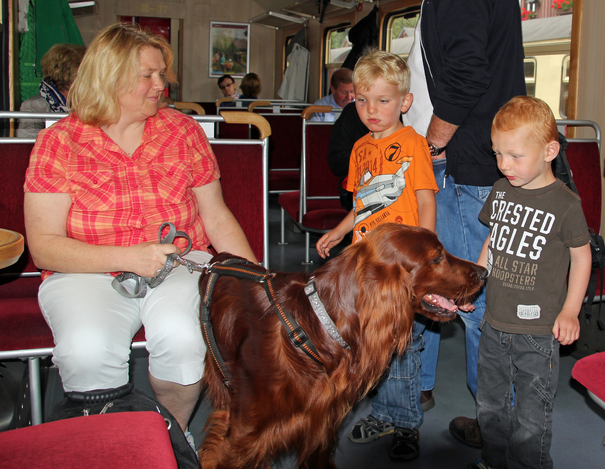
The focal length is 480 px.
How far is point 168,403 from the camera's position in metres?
1.64

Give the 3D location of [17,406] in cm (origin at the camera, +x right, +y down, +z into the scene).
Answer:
(-120, 72, 203)

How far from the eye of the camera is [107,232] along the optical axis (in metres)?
1.71

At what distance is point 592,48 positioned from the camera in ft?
12.3

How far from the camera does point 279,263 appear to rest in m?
4.51

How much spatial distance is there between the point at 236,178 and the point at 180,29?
41.3ft

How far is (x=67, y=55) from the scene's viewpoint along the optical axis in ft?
11.3

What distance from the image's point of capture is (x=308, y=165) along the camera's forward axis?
4.14m

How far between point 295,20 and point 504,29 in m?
10.7

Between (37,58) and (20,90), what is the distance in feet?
1.49

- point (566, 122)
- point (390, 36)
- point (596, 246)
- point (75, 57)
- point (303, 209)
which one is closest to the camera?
point (596, 246)

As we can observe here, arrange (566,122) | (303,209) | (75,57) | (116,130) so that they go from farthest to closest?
(303,209) > (75,57) > (566,122) > (116,130)

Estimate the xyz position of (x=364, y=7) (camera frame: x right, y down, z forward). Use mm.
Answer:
(1155, -4258, 9055)

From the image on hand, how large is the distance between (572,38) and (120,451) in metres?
4.43

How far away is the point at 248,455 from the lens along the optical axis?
1380 millimetres

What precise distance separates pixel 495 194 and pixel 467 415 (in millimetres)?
1115

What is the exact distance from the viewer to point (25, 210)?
164cm

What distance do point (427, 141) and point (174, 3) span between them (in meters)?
13.5

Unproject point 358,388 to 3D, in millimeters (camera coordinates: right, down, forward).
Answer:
(158, 434, 1367)

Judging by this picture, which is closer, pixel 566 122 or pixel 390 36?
pixel 566 122

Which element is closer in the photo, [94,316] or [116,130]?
[94,316]

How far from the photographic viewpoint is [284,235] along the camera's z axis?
17.7ft

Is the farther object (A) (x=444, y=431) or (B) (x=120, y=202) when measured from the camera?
(A) (x=444, y=431)
